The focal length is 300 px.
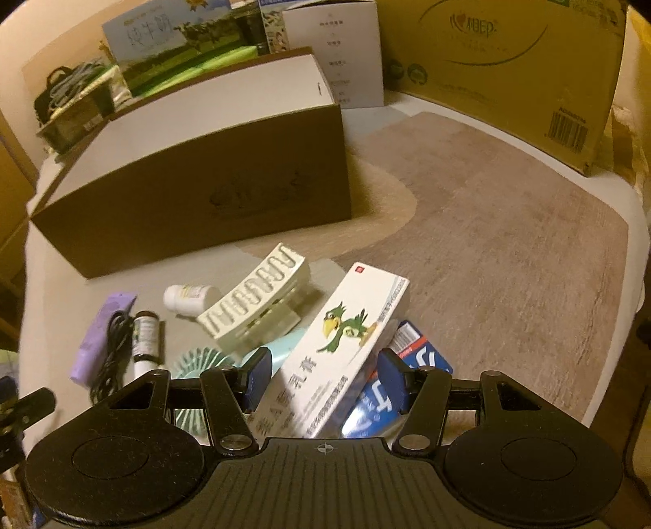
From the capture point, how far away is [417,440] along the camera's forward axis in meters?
0.058

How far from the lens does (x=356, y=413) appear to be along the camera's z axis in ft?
0.536

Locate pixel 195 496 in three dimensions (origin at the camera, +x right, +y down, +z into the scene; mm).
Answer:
(-23, 38, 40)

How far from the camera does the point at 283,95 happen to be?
15.30 inches

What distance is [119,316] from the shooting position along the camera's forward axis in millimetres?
238

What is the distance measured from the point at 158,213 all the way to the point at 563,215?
41.9cm

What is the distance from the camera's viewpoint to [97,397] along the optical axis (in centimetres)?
20.2

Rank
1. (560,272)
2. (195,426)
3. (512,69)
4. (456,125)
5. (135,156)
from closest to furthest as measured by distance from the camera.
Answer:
(195,426)
(560,272)
(512,69)
(456,125)
(135,156)

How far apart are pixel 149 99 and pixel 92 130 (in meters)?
0.260

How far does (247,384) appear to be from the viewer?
95 millimetres

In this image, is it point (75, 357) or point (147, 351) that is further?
point (75, 357)

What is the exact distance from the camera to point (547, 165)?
0.307 m

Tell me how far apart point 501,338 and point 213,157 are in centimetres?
26.1

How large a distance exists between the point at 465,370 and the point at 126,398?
204mm

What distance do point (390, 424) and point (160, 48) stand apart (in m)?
0.727

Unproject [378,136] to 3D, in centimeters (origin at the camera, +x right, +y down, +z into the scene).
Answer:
(7.3, -19.4, 37.1)

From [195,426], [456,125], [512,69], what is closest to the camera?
[195,426]

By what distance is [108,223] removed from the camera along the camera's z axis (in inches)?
9.49

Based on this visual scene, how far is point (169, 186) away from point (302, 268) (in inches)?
5.33

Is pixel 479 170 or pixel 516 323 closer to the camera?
pixel 516 323

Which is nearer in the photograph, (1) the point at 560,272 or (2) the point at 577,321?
(2) the point at 577,321

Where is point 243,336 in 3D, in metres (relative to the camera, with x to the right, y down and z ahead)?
(-0.054, 0.037, 0.200)

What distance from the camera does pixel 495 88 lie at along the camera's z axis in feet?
1.039
